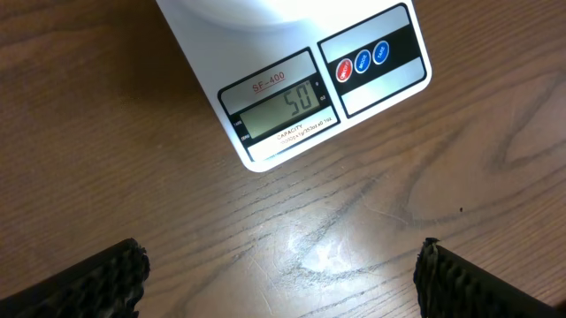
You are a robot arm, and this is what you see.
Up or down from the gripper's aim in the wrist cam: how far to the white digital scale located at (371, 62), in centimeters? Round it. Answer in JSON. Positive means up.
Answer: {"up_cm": 5}
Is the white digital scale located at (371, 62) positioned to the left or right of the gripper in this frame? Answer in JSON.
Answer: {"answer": "right"}
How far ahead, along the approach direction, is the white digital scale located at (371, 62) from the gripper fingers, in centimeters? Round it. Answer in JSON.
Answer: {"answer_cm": 13}
